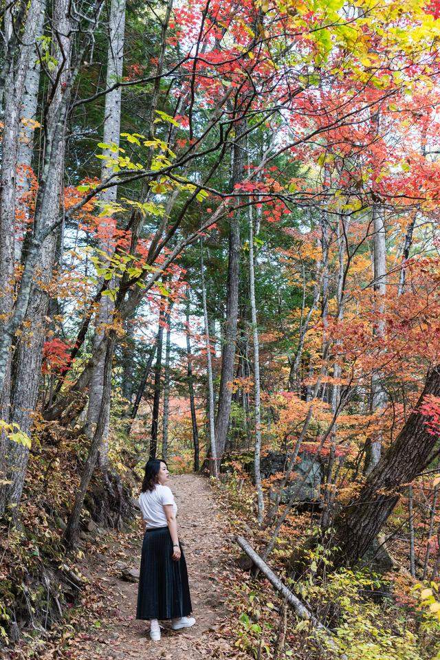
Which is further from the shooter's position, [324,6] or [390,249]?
[390,249]

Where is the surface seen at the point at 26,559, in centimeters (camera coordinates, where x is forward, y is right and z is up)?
(403, -182, -215)

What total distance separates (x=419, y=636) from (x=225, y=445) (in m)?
9.45

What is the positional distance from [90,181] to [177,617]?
5282mm

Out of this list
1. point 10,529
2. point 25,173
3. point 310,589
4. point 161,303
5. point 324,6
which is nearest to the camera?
point 324,6

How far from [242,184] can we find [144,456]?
11.1m

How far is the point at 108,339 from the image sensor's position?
16.5ft

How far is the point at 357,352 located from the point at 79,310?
185 inches

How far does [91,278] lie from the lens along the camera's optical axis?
553 cm

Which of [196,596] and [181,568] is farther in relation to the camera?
[196,596]

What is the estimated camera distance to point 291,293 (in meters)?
16.4

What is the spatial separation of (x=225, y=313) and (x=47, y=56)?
12108 mm

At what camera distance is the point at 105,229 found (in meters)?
7.55

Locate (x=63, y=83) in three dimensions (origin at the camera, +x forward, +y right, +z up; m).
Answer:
(4.37, -1.59, 2.51)

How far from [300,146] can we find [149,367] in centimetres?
993

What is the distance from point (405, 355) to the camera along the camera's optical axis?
7184 mm

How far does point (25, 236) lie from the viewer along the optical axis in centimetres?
651

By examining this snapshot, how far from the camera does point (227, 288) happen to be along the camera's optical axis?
47.5 ft

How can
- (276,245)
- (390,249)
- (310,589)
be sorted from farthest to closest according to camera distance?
(390,249), (276,245), (310,589)

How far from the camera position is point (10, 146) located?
4.18 meters

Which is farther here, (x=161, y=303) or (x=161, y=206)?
(x=161, y=303)

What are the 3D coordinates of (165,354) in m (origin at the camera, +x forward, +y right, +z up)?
(19.17, -2.44, -1.09)

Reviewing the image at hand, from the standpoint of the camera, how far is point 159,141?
146 inches
